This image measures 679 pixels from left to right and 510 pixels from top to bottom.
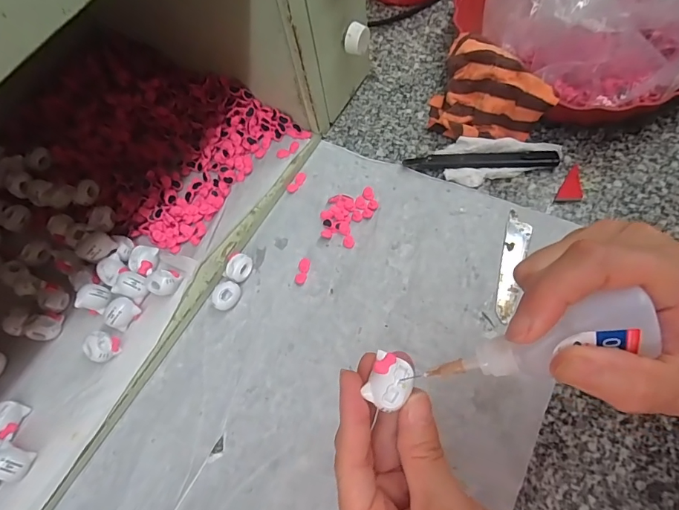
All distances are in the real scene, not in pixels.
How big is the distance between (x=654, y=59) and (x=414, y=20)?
0.254 metres

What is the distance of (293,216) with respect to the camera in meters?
0.397

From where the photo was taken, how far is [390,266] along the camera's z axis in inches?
14.37

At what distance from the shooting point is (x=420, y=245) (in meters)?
0.370

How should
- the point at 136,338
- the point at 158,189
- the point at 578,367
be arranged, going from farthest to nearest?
the point at 158,189, the point at 136,338, the point at 578,367

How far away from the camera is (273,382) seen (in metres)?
0.333

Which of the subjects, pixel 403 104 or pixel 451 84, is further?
pixel 403 104

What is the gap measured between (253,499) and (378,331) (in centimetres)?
15.3

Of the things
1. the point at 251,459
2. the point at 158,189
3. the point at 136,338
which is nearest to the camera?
the point at 251,459

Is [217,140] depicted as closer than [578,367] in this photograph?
No

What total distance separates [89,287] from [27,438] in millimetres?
121

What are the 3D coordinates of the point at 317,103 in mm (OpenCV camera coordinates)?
(-20, -141, 395)

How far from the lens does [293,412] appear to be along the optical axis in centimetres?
32.1

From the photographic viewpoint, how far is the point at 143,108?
43.3cm

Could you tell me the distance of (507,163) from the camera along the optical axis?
15.26 inches

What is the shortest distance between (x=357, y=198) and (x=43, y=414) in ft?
1.029

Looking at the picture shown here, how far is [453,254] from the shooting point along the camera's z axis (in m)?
0.363

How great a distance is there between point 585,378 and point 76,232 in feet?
1.325

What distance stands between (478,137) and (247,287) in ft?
0.858

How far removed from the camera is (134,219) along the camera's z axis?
385 mm

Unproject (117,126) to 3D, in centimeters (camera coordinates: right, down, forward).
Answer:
(-22.9, -13.2, 43.6)

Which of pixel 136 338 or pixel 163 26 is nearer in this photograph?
pixel 136 338

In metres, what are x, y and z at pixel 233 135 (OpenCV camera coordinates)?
(-0.103, -0.117, 0.413)
